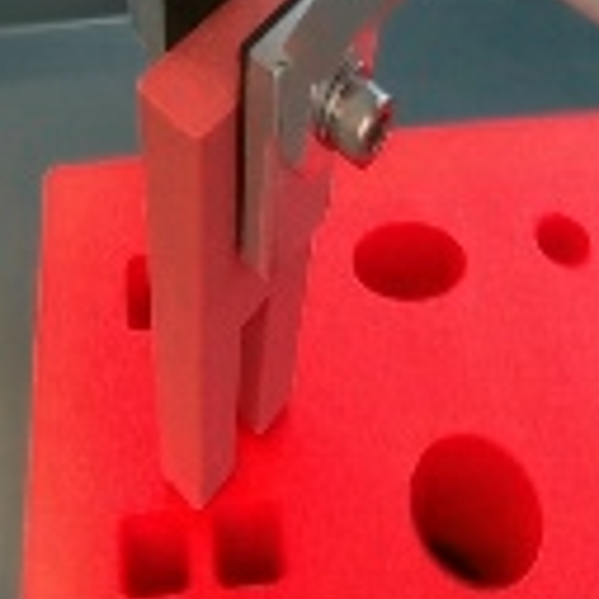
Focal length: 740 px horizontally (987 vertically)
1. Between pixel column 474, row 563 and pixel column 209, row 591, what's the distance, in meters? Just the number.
0.093
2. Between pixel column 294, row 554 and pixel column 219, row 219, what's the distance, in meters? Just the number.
0.089
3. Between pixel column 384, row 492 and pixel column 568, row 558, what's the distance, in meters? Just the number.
0.048
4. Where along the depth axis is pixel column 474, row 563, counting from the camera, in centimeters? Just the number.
23.7
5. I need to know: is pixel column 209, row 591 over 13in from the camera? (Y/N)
N
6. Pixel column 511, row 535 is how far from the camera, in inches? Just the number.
8.7
